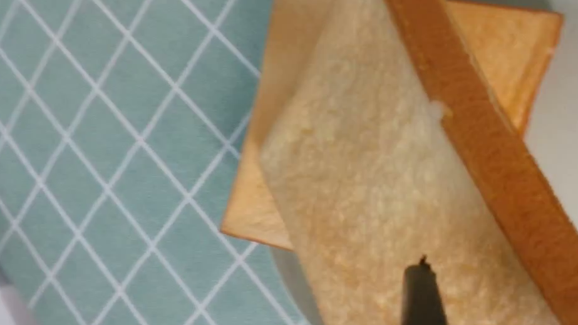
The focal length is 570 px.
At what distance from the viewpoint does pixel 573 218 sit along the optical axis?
0.728ft

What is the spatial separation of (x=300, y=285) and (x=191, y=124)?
0.113m

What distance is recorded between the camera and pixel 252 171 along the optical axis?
22.5 cm

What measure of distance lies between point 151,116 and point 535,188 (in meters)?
0.269

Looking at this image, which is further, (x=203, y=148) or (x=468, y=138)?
(x=203, y=148)

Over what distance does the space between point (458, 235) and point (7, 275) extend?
389 millimetres

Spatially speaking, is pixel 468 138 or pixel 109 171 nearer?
pixel 468 138

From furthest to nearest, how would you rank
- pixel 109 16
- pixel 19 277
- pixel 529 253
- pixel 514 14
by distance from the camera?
pixel 19 277
pixel 109 16
pixel 514 14
pixel 529 253

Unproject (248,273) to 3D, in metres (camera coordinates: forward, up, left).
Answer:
(0.308, -0.060, 0.022)

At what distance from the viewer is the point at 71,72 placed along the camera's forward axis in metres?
0.378

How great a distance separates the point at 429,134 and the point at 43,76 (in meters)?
0.337

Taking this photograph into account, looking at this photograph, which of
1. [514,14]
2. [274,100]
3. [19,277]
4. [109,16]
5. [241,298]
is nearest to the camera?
[514,14]

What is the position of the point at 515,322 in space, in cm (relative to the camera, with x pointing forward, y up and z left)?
(10.6, -3.0, -4.3)

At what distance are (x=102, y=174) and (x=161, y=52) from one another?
0.088m

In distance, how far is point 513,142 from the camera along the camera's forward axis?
11.4 centimetres

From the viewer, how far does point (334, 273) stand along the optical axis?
171mm

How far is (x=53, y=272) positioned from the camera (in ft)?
1.285

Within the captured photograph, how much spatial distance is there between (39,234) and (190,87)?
16.2cm

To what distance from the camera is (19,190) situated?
40.8 centimetres

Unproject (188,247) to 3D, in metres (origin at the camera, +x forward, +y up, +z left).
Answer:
(0.330, -0.049, 0.058)

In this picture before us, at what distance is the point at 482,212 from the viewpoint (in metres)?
0.110

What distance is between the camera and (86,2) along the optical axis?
1.209 feet

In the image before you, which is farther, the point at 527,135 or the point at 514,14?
the point at 527,135
